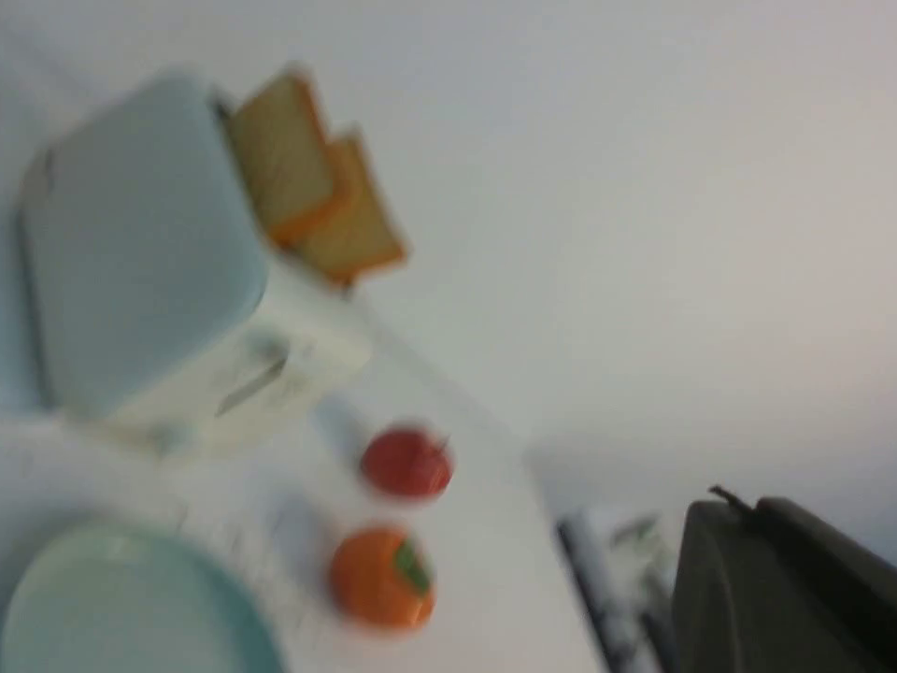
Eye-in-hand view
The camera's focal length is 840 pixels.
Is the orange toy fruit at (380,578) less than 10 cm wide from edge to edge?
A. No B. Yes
B
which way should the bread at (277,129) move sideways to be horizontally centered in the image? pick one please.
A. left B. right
B
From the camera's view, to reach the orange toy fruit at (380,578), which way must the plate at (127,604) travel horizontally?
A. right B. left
A
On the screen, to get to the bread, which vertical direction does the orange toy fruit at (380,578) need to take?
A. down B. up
B
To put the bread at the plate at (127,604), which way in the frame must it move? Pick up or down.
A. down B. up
A
